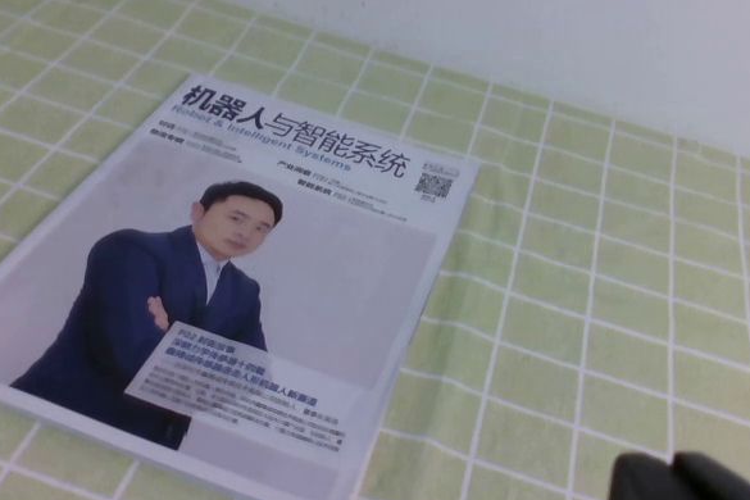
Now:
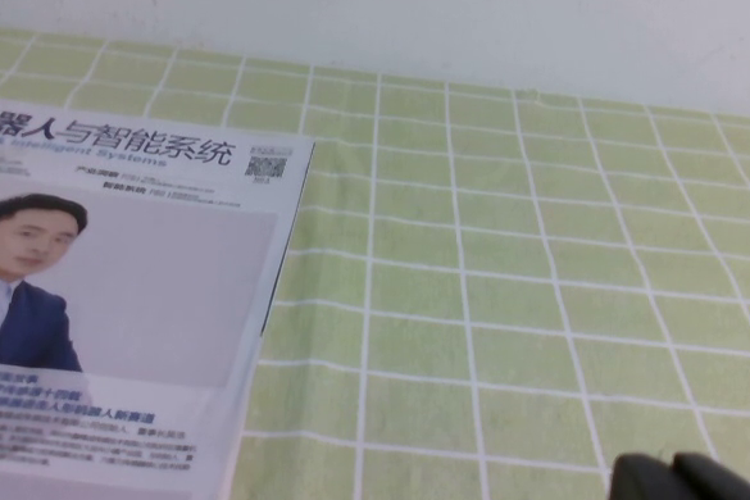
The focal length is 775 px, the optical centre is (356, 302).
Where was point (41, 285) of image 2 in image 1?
[243, 268]
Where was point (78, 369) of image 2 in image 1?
[264, 349]
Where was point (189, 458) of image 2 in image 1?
[339, 442]
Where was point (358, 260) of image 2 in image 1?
[497, 291]
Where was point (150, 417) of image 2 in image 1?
[314, 401]
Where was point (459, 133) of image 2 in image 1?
[614, 176]
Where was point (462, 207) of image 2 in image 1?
[601, 253]
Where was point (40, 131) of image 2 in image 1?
[252, 119]
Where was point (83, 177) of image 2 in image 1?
[283, 171]
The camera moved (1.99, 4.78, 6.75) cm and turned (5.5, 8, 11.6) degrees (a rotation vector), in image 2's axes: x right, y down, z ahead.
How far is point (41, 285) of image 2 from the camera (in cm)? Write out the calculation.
Same point in image 1: (243, 268)
Lens distortion: small
Corrected for the turn = (243, 268) rotated by (-5.5, -8, -11.6) degrees = (133, 378)
Disparity in y = 378 - 285 = 93 px
Pixels from centre = 378 - 302 = 76 px
Depth = (focal length * move down - pixels from centre * move ahead) / disparity = (775 * 4.78 - 76 * 6.75) / 93 = (3704.5 - 513) / 93 = 3191.5 / 93 = 34.3 cm
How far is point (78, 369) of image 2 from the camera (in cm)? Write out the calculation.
Same point in image 1: (264, 349)
Lens distortion: small
Corrected for the turn = (264, 349) rotated by (-5.5, -8, -11.6) degrees = (170, 456)
Disparity in x = 170 - 78 = 92 px
Pixels from centre = 170 - 356 = -186 px
Depth = (focal length * move right - pixels from centre * move ahead) / disparity = (775 * 1.99 - (-186) * 6.75) / 92 = (1542.25 - (-1255.5)) / 92 = 2797.75 / 92 = 30.4 cm
